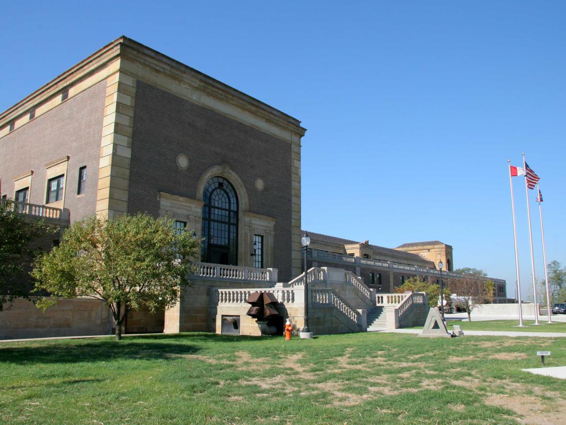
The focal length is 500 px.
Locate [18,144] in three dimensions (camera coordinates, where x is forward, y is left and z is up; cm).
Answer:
(3633, 1934, 498)

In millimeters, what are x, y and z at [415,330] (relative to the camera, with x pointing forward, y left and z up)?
(26891, -7053, -6241)

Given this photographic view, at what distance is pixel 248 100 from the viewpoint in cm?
3670

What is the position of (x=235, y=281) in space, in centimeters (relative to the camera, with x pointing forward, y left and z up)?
(2755, 263, -379)

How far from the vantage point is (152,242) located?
63.3 ft

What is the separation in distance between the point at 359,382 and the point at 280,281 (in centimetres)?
2510

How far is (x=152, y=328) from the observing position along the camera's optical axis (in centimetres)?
2576

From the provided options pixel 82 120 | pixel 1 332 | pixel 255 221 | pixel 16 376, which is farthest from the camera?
pixel 255 221

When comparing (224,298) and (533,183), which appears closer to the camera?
(224,298)

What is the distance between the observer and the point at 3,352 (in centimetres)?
1438

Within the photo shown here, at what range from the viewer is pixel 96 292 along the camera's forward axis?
1875 centimetres

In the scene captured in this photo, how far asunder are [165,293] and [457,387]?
1185cm

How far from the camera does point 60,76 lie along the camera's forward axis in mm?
32669

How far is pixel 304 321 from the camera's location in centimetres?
2184

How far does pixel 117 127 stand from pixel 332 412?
2334 centimetres

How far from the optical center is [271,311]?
22167mm

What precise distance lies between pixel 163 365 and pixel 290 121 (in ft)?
100

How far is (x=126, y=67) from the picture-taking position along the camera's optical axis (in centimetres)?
2883

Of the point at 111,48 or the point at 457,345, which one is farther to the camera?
the point at 111,48

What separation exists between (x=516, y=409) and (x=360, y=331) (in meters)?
17.6

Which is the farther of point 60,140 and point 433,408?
point 60,140

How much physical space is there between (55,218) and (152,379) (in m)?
20.5

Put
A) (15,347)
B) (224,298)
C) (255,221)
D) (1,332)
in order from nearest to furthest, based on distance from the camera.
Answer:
(15,347), (1,332), (224,298), (255,221)
